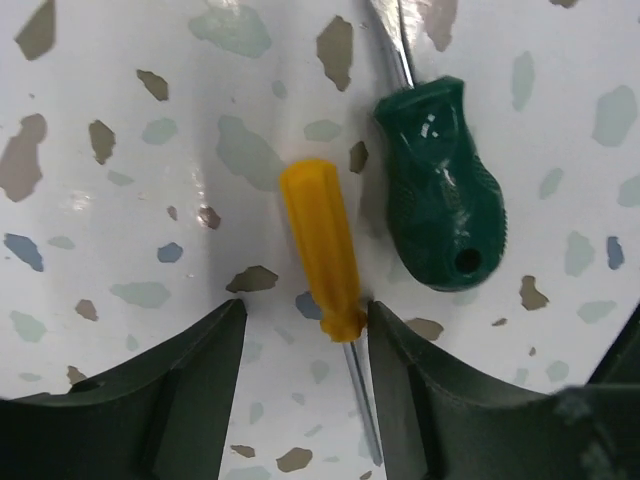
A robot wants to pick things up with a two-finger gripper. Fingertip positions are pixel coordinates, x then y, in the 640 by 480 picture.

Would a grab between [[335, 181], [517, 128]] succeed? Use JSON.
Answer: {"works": true}

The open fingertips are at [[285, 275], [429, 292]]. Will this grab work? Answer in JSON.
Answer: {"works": false, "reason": "slips"}

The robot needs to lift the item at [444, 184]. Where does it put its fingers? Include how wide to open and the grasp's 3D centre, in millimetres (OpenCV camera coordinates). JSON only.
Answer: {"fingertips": [[343, 180], [515, 147]], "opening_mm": 54, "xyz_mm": [32, -24, 120]}

